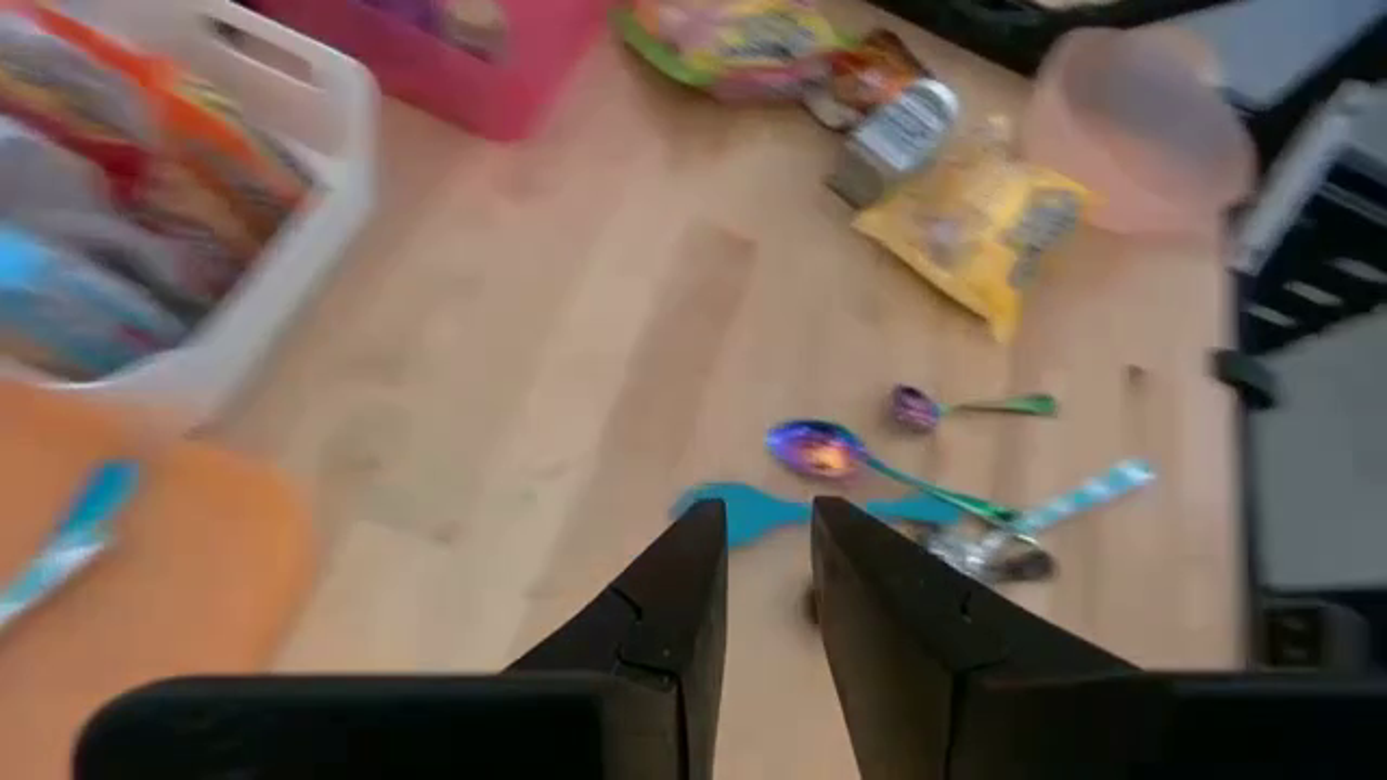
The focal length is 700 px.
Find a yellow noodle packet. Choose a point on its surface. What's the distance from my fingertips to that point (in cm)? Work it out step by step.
Where the fingertips would meet: pixel (763, 520), depth ≈ 11.0 cm
Yellow noodle packet: pixel (980, 215), depth ≈ 45.5 cm
Forward = object depth − fingertip depth = 45.5 − 11.0 = 34.5 cm
Right of the fingertips ≈ 17.3 cm
Down from the fingertips ≈ -13.8 cm
Total distance = √(forward² + right² + down²) = √(34.5² + 17.3² + (-13.8)²) = 41.0 cm
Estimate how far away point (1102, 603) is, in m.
0.420
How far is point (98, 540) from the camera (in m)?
0.301
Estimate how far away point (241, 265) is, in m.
0.321
